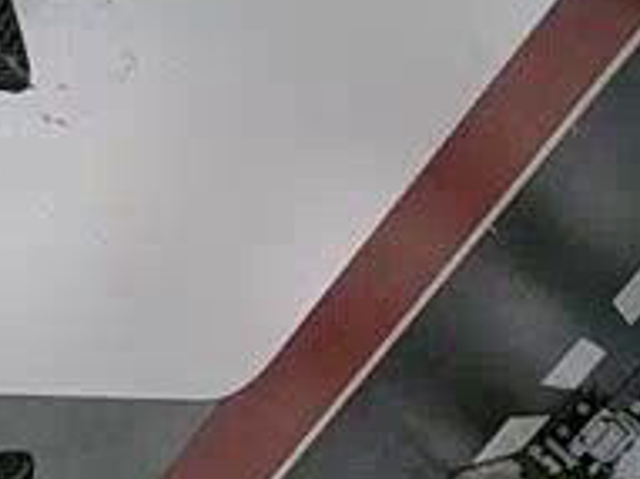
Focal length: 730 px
Operator: checking depth order, point (263, 159) or point (487, 370) nearer the camera?
Robot: point (263, 159)
Operator: Could you estimate how far point (105, 433) is from the camera? Answer in feet. Number only.
Robot: 6.4
Operator: Along the viewing direction, how far away is point (31, 430)? Answer in feet. Number only.
Robot: 5.6
Operator: Between point (139, 366) and point (541, 51), what's closest to the camera?
Robot: point (139, 366)
Operator: Please determine how far apart point (541, 51) and point (105, 433) are. Answer in feet. Number only.
Robot: 5.8
Operator: What depth would a depth sensor at the camera report for point (376, 443)? Answer in feet. Number only.
Robot: 12.8
